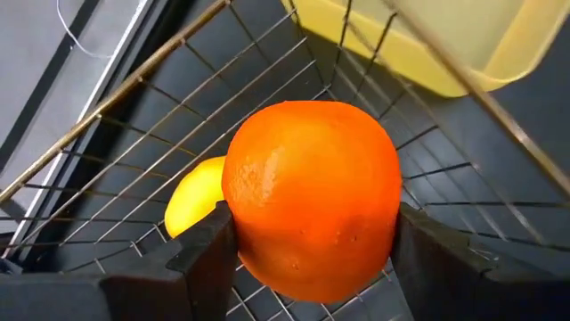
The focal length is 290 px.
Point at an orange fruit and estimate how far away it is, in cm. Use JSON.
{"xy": [312, 179], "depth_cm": 8.4}
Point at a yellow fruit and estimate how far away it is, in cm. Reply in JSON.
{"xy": [197, 195], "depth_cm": 20.4}
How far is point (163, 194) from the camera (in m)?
0.268
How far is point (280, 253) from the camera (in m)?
0.086
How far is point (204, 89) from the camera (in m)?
0.268
